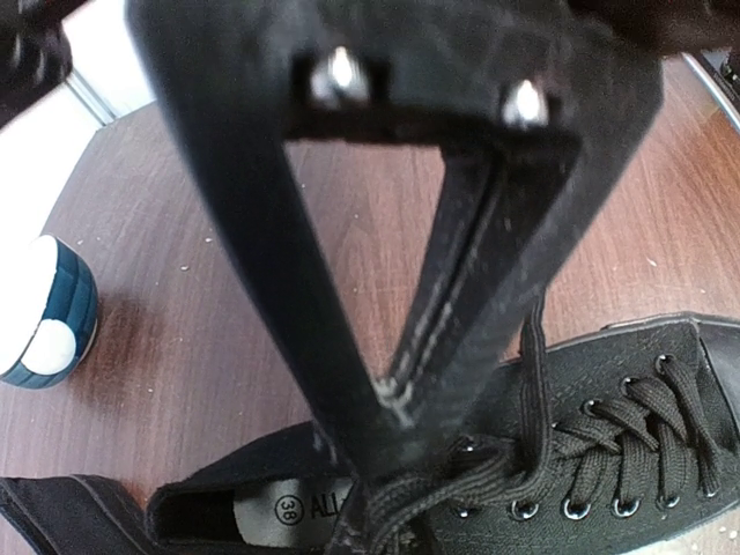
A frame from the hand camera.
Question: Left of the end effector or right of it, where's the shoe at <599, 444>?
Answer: Right.

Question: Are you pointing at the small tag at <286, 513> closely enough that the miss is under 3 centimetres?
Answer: No.

